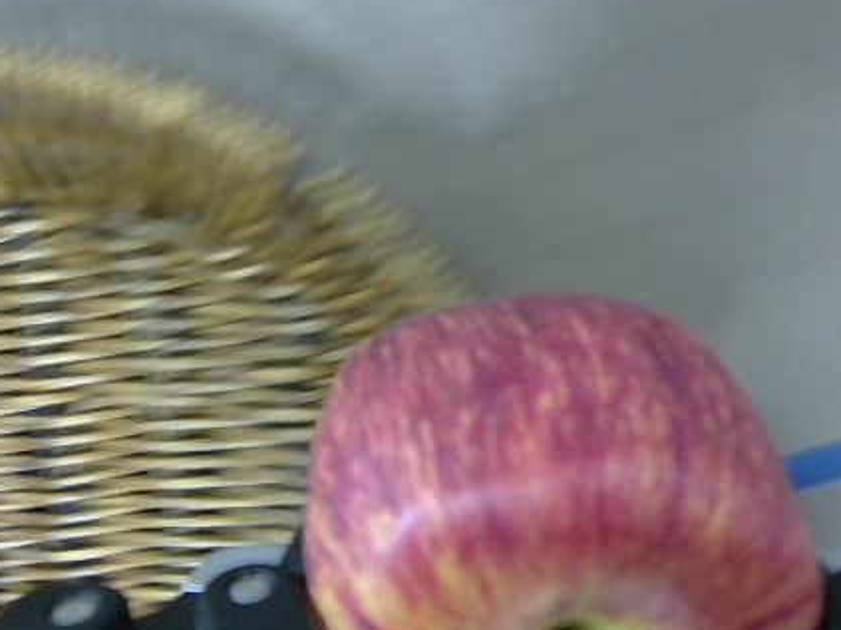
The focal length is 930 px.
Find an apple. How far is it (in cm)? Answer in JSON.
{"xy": [549, 489], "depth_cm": 10.0}
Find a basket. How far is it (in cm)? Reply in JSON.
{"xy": [82, 295], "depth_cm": 19.8}
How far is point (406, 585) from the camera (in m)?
0.100
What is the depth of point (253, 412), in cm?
20.2
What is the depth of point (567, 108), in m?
0.193
